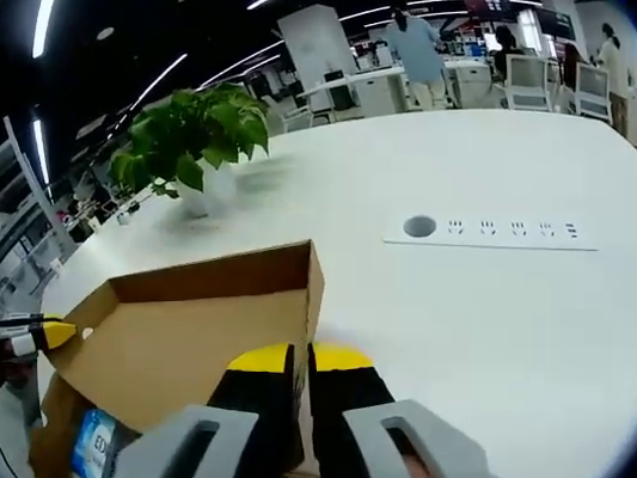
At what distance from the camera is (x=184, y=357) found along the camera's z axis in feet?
0.519

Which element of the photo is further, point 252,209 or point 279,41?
point 279,41

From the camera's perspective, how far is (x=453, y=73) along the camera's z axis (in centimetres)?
188.4

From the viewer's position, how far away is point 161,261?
0.441m

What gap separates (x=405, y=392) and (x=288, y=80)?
5700 mm

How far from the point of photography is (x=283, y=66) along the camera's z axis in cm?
443.8

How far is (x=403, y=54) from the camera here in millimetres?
1774

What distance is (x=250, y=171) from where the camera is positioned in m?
0.698

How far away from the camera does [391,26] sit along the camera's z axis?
5.290 feet

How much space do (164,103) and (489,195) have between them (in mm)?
542

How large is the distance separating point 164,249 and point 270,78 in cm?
544.3

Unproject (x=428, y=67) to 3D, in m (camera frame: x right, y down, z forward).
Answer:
(1.048, -1.555, 1.764)

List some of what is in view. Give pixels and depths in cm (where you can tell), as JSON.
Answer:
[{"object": "blue packet", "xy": [95, 447]}, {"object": "socket strip", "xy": [489, 228], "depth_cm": 25.1}, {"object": "lid", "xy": [202, 334], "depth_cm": 17.9}]

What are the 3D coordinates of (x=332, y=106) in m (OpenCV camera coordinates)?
(0.269, -2.174, 3.764)

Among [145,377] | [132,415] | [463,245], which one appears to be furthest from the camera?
[463,245]

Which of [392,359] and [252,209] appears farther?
[252,209]

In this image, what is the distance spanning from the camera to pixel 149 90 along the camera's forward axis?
3699 mm

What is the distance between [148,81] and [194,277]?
5.613 metres
